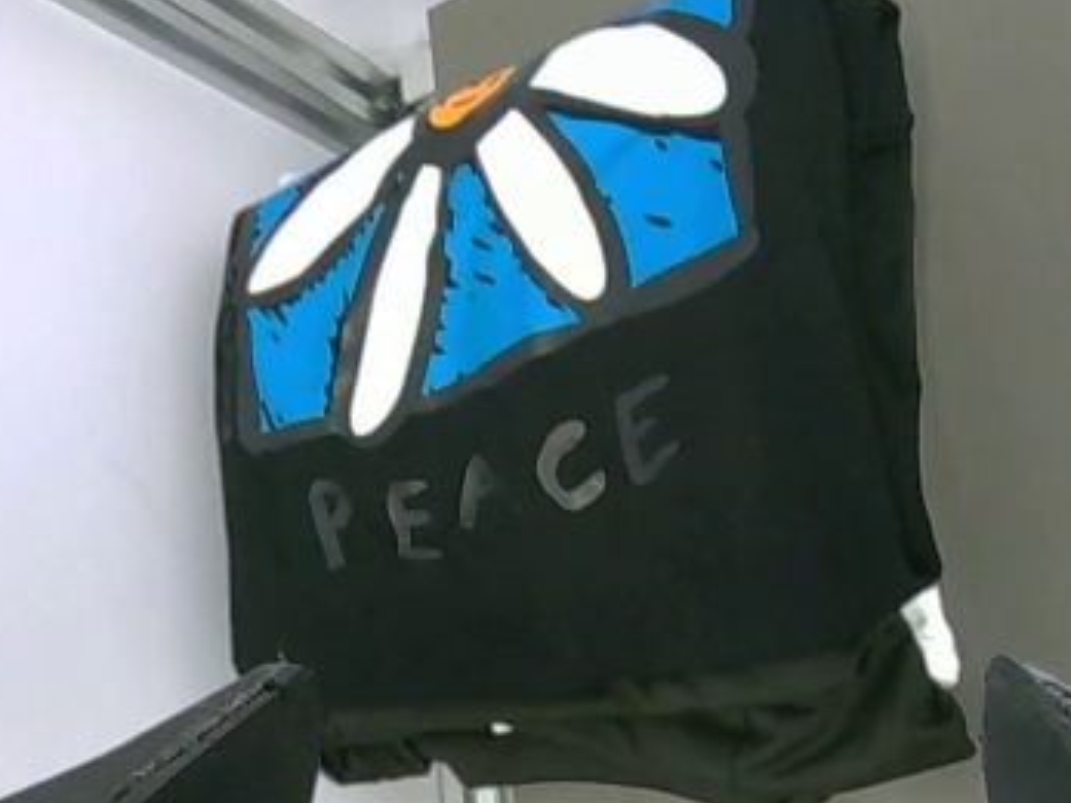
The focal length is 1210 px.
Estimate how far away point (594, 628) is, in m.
0.351
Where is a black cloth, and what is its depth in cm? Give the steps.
Location: (643, 489)
Edge pixels: (545, 60), (608, 777)
Span in the image = sqrt((608 - 545)^2 + (777 - 60)^2) = 720 px
Actual span ≈ 21.6 cm
Depth = focal length * actual span / span in the image = 1210 * 21.6 / 720 = 36.3 cm
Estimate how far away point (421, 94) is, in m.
0.503
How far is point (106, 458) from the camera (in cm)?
39.0
